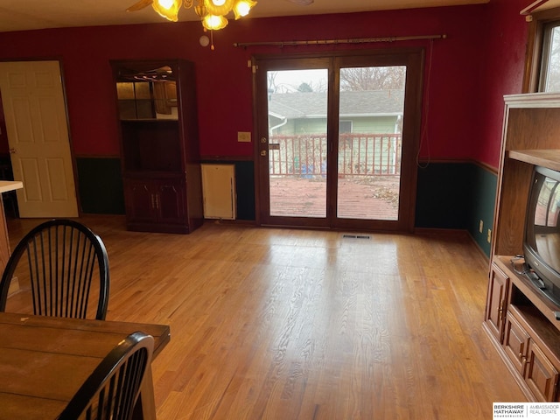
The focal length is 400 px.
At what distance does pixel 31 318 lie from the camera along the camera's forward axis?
1337mm

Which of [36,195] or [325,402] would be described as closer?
[325,402]

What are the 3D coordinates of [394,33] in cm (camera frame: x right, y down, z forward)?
(120, -186, 418)

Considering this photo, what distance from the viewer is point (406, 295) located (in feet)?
9.96

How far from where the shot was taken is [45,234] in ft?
15.3

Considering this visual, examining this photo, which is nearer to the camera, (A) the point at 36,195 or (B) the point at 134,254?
(B) the point at 134,254

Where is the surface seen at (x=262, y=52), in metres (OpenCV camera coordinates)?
(-0.20, -1.80, 4.52)

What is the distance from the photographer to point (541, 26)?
9.26ft

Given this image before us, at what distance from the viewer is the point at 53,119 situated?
518 centimetres

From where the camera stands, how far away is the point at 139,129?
493 centimetres

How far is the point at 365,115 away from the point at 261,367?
312cm

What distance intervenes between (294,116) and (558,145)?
2846 mm

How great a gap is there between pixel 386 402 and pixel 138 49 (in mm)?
4652

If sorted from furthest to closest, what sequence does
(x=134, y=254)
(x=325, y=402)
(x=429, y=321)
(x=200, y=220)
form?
1. (x=200, y=220)
2. (x=134, y=254)
3. (x=429, y=321)
4. (x=325, y=402)

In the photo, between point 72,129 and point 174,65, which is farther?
point 72,129

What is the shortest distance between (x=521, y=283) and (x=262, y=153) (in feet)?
10.8

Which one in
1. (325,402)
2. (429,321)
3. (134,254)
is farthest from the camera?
(134,254)

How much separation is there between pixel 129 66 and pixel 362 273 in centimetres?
338

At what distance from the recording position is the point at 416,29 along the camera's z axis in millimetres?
4141

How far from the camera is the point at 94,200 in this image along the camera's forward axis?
5441 mm

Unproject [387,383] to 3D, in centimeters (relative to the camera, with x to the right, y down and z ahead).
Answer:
(55, 89, 204)

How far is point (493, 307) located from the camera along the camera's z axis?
2455 mm

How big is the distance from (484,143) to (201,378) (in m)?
3.40
